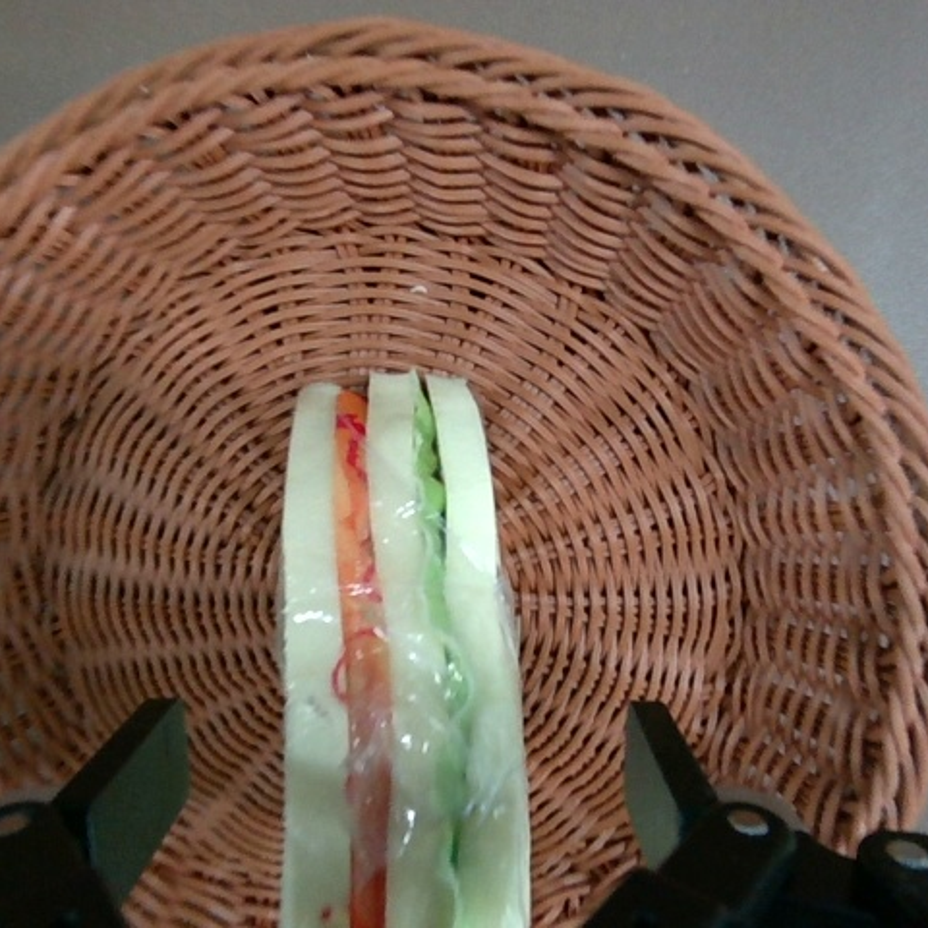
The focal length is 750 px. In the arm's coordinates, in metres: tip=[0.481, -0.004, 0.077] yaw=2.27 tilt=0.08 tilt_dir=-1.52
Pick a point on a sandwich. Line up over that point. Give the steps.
Sandwich: at (405, 656)
Where the gripper would land: (411, 714)
Gap right in the picture ~ 0.001 m
Gap up in the picture ~ 0.016 m
Picture right, in the arm's axes = (cos(yaw), sin(yaw)) = (cos(2.27), sin(2.27)) = (-0.644, 0.765)
Picture up, in the arm's axes = (-sin(yaw), cos(yaw)) = (-0.765, -0.644)
Move = gap right * picture right + gap up * picture up = 0.001 * (-0.644, 0.765) + 0.016 * (-0.765, -0.644) = (-0.013, -0.010) m
Target = tip + move = (0.481, -0.004) + (-0.013, -0.010) = (0.468, -0.014) m
Length of the move = sqrt((-0.013)**2 + (-0.010)**2) = 0.016 m
Lined up before the move (within 0.02 m)? 0.016 < 0.02, so yes
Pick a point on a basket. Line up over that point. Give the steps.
Basket: at (714, 387)
Where the gripper would land: (411, 714)
Gap right in the picture ~ 0.078 m
Gap up in the picture ~ 0.069 m
Picture right, in the arm's axes = (cos(yaw), sin(yaw)) = (cos(2.27), sin(2.27)) = (-0.644, 0.765)
Picture up, in the arm's axes = (-sin(yaw), cos(yaw)) = (-0.765, -0.644)
Move = gap right * picture right + gap up * picture up = 0.078 * (-0.644, 0.765) + 0.069 * (-0.765, -0.644) = (-0.103, 0.015) m
Target = tip + move = (0.481, -0.004) + (-0.103, 0.015) = (0.378, 0.011) m
Length of the move = sqrt((-0.103)**2 + 0.015**2) = 0.104 m
Lined up before the move (within 0.02 m)? 0.104 >= 0.02, so no
